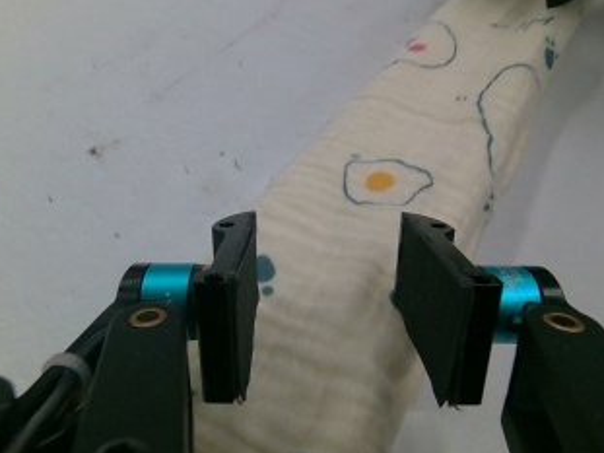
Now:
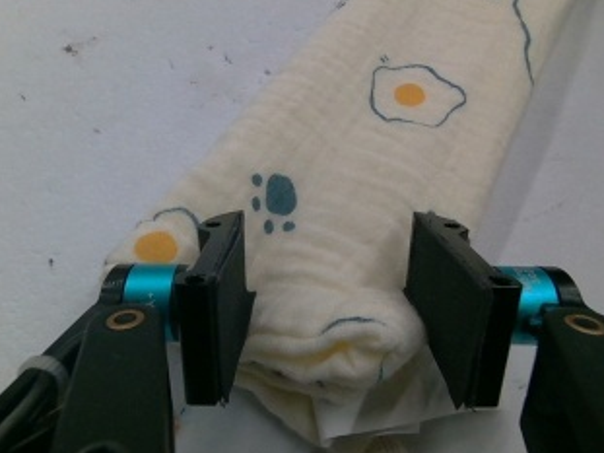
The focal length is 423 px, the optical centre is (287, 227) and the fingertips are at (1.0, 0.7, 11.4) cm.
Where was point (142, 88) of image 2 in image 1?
[159, 193]
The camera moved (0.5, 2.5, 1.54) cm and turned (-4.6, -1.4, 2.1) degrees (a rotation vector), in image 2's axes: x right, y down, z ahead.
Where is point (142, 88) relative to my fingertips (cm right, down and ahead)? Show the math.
Match in image 1: (159, 193)
Lens distortion: small
Corrected for the turn = (159, 193) rotated by (4.6, 1.4, -2.1) degrees = (167, 163)
Shift in y = 163 - 88 = 75 px
Pixels from centre = 163 - 227 = -64 px
Depth = (focal length * move down - pixels from centre * move ahead) / shift = (423 * 2.5 - (-64) * 1.54) / 75 = (1057.5 - (-98.56)) / 75 = 1156.06 / 75 = 15.4 cm
Right of the camera = (x - centre x) * depth / focal length = (142 - 287) * 15.4 / 423 = -5.3 cm
Down from the camera = (y - centre y) * depth / focal length = (88 - 227) * 15.4 / 423 = -5.1 cm
From the fingertips = (right, down, depth) - fingertips = (-5.3, -5.1, 15.4) - (1.0, 0.7, 11.4) = (-6.3, -5.8, 4.0) cm
Is that point where the fingertips would close? no
